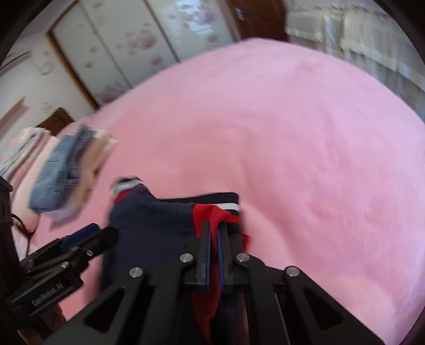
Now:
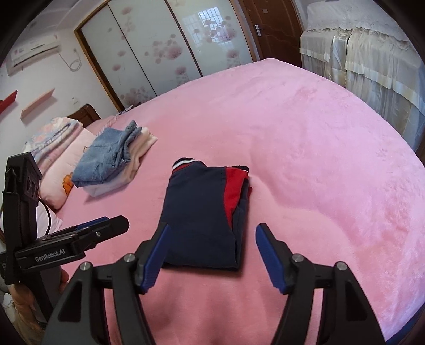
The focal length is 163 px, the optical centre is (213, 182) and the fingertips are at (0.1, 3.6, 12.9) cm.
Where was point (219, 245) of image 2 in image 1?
out of view
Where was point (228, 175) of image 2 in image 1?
[197, 220]
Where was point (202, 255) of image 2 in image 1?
out of view
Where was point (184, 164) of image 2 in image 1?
[125, 191]
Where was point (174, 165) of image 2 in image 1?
[114, 192]
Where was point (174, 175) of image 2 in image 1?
[114, 212]
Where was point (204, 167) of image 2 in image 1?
[150, 202]
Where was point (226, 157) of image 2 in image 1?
[201, 170]
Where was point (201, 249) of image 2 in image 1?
out of view
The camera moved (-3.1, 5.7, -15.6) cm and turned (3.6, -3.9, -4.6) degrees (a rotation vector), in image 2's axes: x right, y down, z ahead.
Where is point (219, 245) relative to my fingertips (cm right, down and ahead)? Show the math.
In image 1: out of view, so can't triangulate
Estimated depth ≈ 22.1 cm
Right of the camera ≈ 0.8 cm
Down from the camera ≈ 8.9 cm
Offset = (right, down, depth) − fingertips = (0.8, 8.9, 22.1) − (0.1, 3.6, 12.9) = (0.7, 5.3, 9.2) cm
If I closed now, would that point be between the fingertips? no
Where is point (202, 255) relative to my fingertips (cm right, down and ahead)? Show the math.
In image 1: out of view, so can't triangulate
Estimated depth ≈ 22.5 cm
Right of the camera ≈ -1.6 cm
Down from the camera ≈ 10.8 cm
Offset = (right, down, depth) − fingertips = (-1.6, 10.8, 22.5) − (0.1, 3.6, 12.9) = (-1.7, 7.2, 9.6) cm
If I closed now, would that point be between the fingertips? no
